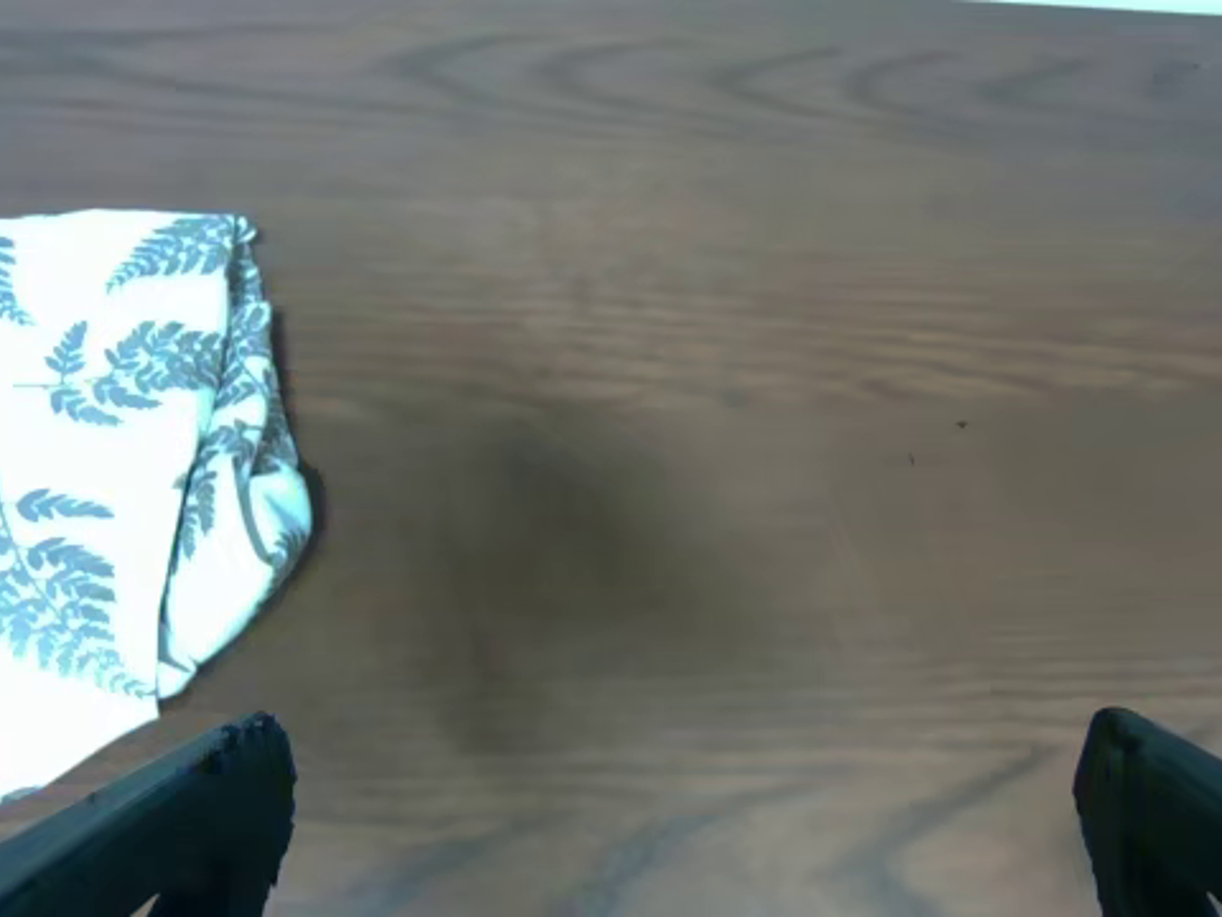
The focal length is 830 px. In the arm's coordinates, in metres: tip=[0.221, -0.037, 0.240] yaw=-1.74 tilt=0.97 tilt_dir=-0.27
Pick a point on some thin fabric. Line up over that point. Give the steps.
Thin fabric: at (80, 495)
Spot straight below the gripper: (565, 867)
Gap right in the picture: about -0.188 m
Gap up in the picture: about 0.117 m
Picture right, in the arm's axes = (cos(yaw), sin(yaw)) = (cos(-1.74), sin(-1.74)) = (-0.168, -0.986)
Picture up, in the arm's axes = (-sin(yaw), cos(yaw)) = (0.986, -0.168)
Move = gap right * picture right + gap up * picture up = -0.188 * (-0.168, -0.986) + 0.117 * (0.986, -0.168) = (0.147, 0.166) m
Goal = tip + move = (0.221, -0.037) + (0.147, 0.166) = (0.368, 0.129) m
Distance to move = sqrt(0.147^2 + 0.166^2) = 0.222 m
Already lined up (within 0.02 m)? 0.222 >= 0.02, so no
